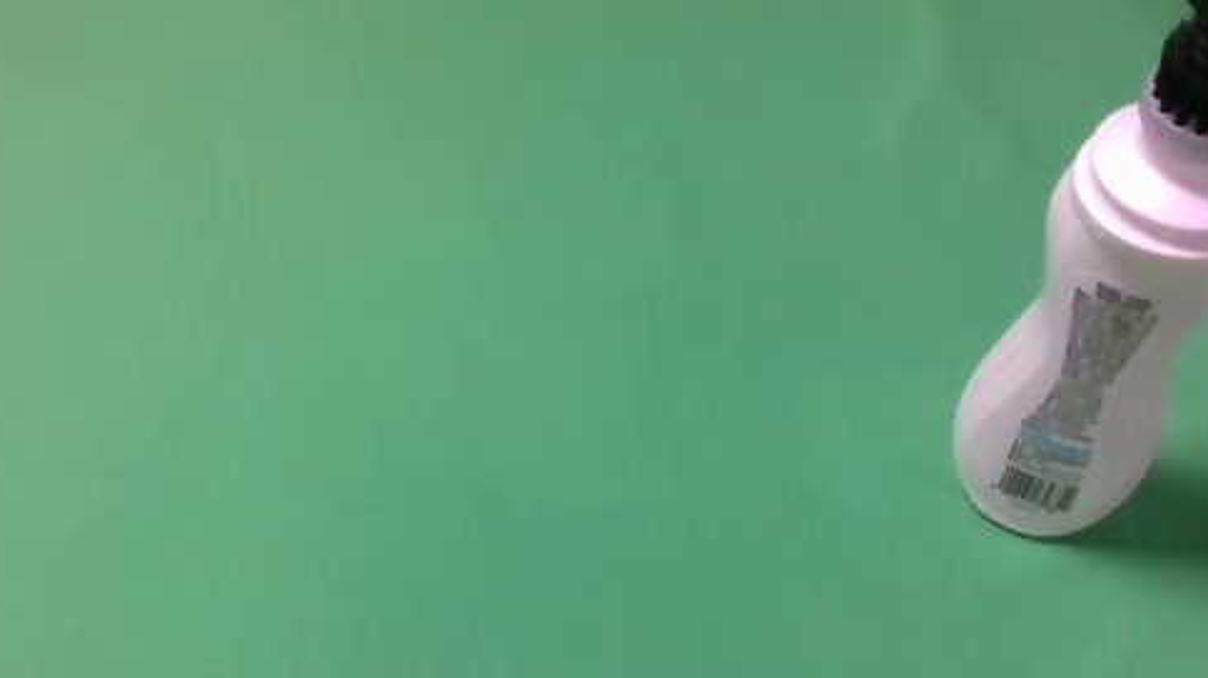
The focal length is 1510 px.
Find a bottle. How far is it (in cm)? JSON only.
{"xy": [1164, 198], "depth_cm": 28.5}
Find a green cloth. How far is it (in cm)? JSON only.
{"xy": [394, 342], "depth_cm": 40.7}
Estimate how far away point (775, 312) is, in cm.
41.4
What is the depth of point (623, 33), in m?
0.46
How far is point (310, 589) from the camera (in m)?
0.37
